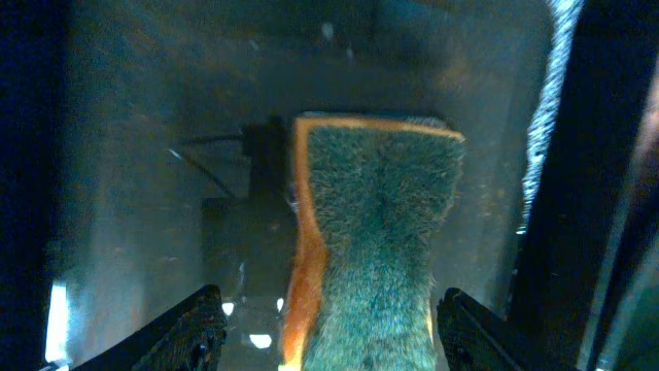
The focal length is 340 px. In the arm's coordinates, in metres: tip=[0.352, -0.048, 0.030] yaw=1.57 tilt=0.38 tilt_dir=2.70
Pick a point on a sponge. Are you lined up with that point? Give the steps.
Sponge: at (376, 237)
Spot straight below the gripper: (323, 288)
Offset right in the image ≈ 0.017 m
Offset up in the image ≈ 0.016 m
Image right, in the arm's axes = (cos(yaw), sin(yaw)) = (cos(1.57), sin(1.57)) = (0.001, 1.000)
Image up, in the arm's axes = (-sin(yaw), cos(yaw)) = (-1.000, 0.001)
Move = offset right · image right + offset up · image up = 0.017 · (0.001, 1.000) + 0.016 · (-1.000, 0.001) = (-0.016, 0.017) m
Goal = tip + move = (0.352, -0.048) + (-0.016, 0.017) = (0.336, -0.031) m
Length of the move = √((-0.016)² + 0.017²) = 0.023 m
Lined up (within 0.02 m)? 0.023 ≥ 0.02, so no
